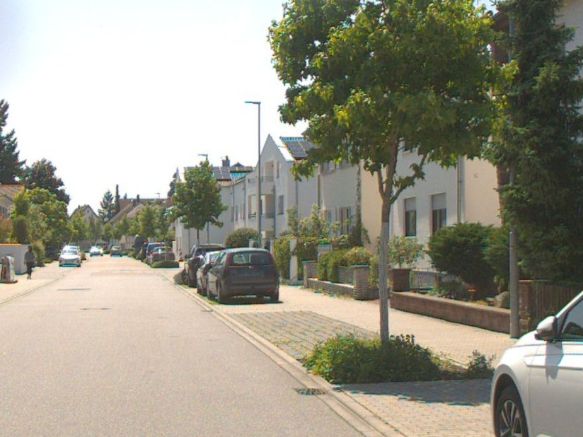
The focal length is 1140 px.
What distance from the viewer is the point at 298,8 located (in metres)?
14.8

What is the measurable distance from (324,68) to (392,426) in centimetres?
567

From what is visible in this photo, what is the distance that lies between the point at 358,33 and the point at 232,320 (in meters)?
11.3

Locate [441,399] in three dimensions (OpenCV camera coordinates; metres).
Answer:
(1.43, 1.66, 11.21)

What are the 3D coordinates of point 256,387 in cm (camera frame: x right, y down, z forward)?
(-38, 174, 1233)

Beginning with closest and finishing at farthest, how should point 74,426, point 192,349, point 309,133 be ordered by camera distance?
point 74,426 → point 309,133 → point 192,349

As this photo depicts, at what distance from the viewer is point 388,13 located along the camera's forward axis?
14.2 m

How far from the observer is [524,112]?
17949 millimetres

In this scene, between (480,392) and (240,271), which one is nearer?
(480,392)

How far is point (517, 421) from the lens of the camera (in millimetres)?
7966

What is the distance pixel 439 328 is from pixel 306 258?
22.1m

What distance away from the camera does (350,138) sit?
15.6m

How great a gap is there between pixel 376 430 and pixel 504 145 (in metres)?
9.38

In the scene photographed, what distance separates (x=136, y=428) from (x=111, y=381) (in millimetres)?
3398

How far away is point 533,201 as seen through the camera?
17.7 m

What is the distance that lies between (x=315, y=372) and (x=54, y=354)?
420 centimetres

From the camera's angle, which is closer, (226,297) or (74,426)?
(74,426)

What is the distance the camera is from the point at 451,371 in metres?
13.8

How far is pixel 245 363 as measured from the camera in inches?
586

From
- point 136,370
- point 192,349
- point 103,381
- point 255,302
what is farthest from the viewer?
point 255,302

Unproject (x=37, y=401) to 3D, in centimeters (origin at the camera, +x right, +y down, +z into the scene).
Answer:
(-250, 172, 1103)

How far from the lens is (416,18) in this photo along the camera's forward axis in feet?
43.9

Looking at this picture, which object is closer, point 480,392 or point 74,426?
point 74,426
